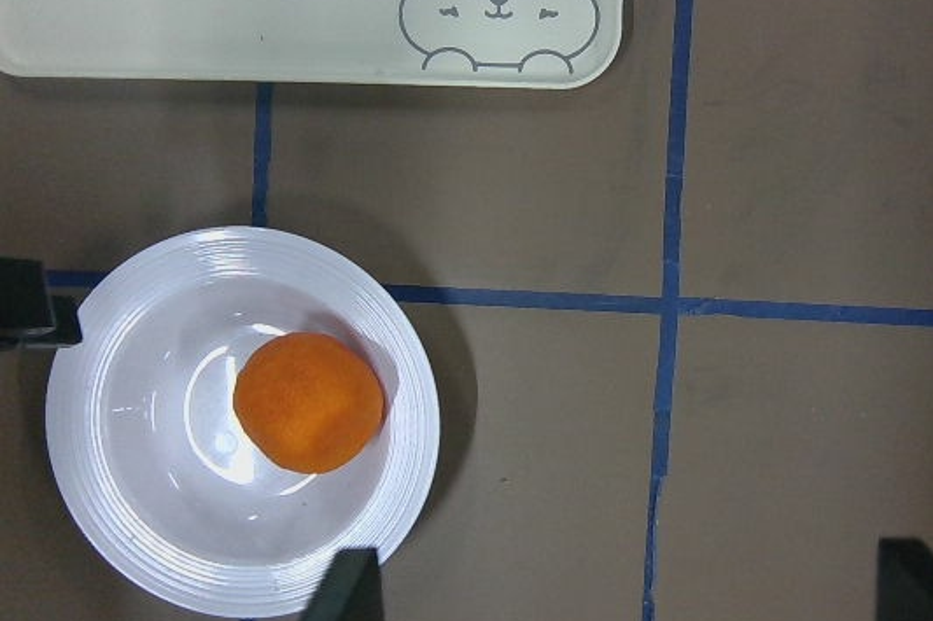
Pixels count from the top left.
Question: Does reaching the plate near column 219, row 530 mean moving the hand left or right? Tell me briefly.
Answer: Looks like left.

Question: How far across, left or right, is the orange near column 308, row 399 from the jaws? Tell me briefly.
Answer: 14.5 cm left, approximately.

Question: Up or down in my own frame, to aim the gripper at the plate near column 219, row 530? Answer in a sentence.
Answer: It's down in the gripper's frame.

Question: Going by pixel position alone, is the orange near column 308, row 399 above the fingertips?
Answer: Yep.

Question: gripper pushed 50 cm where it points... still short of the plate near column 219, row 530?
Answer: nope

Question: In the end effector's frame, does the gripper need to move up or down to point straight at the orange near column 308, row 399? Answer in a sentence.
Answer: The gripper should go down.

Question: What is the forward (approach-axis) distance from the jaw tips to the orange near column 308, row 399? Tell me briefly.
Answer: 26.1 cm or so.

